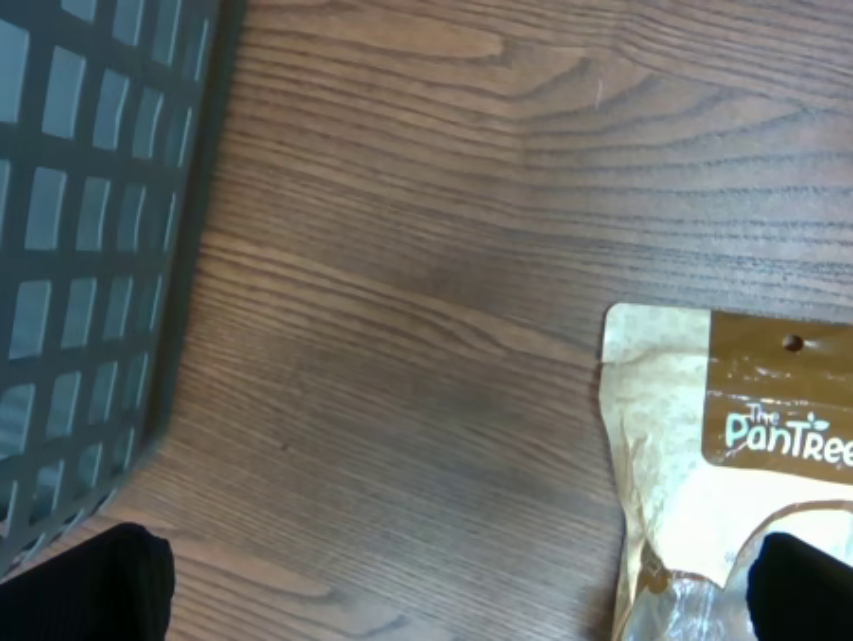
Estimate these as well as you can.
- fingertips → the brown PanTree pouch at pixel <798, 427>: 20.8 cm.
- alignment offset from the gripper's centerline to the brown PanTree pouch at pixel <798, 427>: 14.0 cm to the right, 6.8 cm down.
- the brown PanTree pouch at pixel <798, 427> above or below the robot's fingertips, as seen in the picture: Above.
